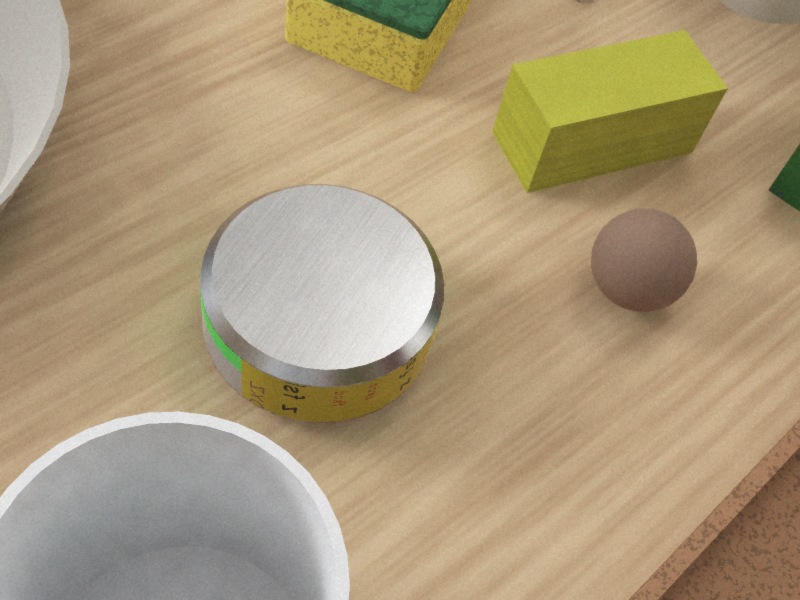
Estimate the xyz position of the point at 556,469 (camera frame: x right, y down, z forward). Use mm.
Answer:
(56, 60, 363)

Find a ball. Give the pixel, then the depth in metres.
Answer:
(644, 260), 0.374 metres

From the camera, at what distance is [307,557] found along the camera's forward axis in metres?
0.277

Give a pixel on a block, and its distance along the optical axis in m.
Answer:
(606, 109), 0.407 m

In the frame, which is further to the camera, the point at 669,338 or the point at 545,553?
the point at 669,338

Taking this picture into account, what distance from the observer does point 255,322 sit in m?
0.339

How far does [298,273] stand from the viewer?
35.1 centimetres

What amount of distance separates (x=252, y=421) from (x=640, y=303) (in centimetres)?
15.0

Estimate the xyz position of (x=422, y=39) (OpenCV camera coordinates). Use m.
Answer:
(0.009, -0.108, 0.426)

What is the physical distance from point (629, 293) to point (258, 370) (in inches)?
5.59

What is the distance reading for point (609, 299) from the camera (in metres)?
0.395

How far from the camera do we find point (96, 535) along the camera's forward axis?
0.959 feet

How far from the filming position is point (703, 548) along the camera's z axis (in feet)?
1.087

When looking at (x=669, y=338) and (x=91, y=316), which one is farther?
(x=669, y=338)

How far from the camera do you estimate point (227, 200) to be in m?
0.408

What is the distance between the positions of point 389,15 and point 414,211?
0.083m

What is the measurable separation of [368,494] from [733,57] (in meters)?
0.292

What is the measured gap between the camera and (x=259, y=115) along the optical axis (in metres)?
0.435

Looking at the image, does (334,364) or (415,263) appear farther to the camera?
(415,263)
